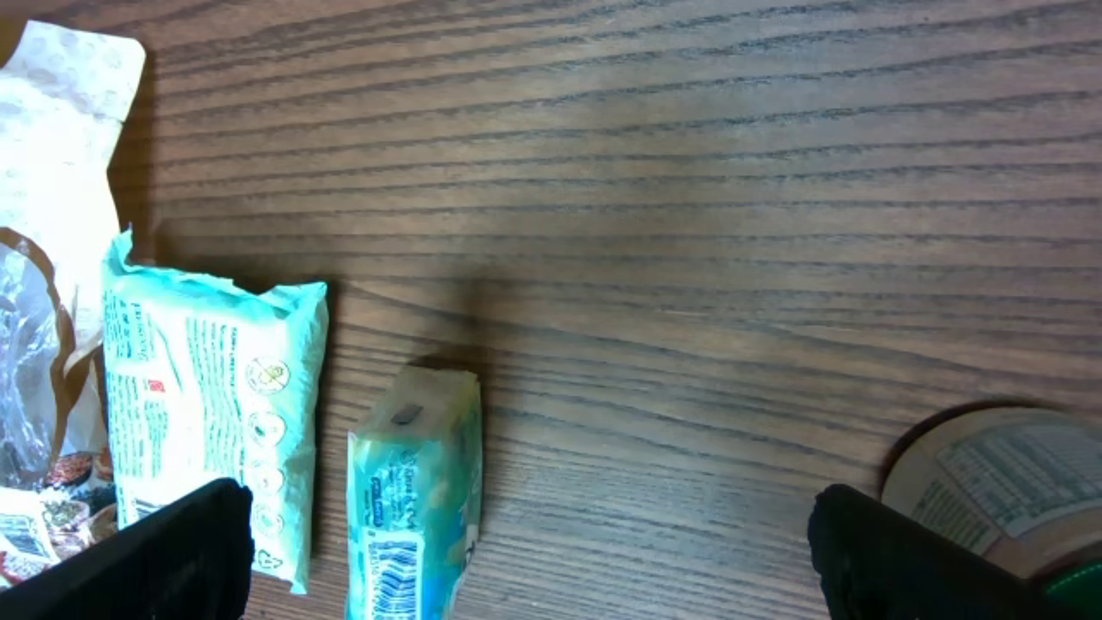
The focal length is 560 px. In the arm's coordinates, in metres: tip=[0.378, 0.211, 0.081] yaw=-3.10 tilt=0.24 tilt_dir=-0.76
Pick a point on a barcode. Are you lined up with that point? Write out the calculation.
Barcode: pixel (395, 567)
Going straight down, the gripper lands at: (593, 350)
Error right in the picture: about -0.047 m
Error up in the picture: about -0.047 m
Picture right, in the arm's axes = (cos(yaw), sin(yaw)) = (cos(-3.10), sin(-3.10)) = (-0.999, -0.042)
Picture up, in the arm's axes = (-sin(yaw), cos(yaw)) = (0.042, -0.999)
Move = error right * picture right + error up * picture up = -0.047 * (-0.999, -0.042) + (-0.047) * (0.042, -0.999) = (0.045, 0.049) m
Target = tip + move = (0.378, 0.211) + (0.045, 0.049) = (0.423, 0.260) m
Length of the move = sqrt(0.045^2 + 0.049^2) = 0.067 m
Lined up (within 0.02 m)? 0.067 >= 0.02, so no
